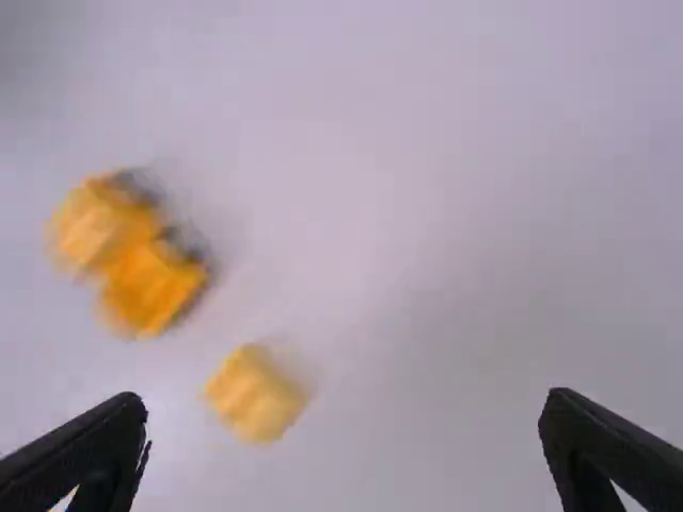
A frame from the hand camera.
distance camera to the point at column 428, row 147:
21cm.
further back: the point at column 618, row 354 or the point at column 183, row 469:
The point at column 183, row 469.
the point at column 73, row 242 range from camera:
23cm.
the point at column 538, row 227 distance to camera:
20cm.
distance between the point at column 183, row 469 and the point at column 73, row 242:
15cm.
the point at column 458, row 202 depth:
21cm.
